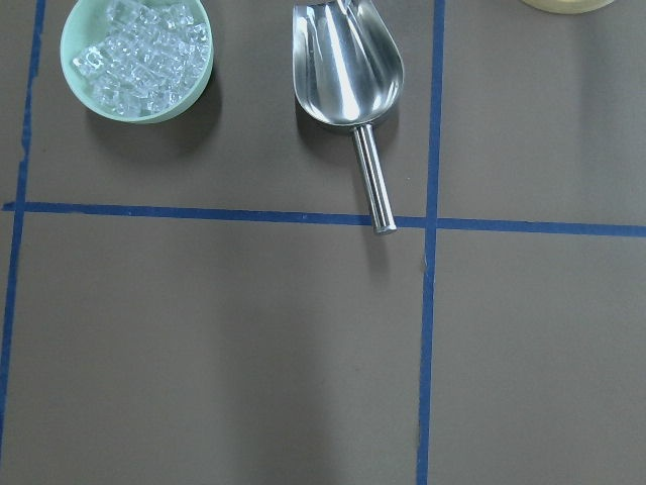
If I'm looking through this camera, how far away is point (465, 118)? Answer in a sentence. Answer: Point (465, 118) is at a depth of 43.7 cm.
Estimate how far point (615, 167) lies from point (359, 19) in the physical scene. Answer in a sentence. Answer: The actual distance between point (359, 19) and point (615, 167) is close to 26.9 cm.
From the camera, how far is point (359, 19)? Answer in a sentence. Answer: The image puts point (359, 19) at a depth of 42.0 cm.
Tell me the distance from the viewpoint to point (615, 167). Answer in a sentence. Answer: The camera sees point (615, 167) at a depth of 42.6 cm.
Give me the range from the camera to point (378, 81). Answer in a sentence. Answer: The estimated depth of point (378, 81) from the camera is 41.8 cm.
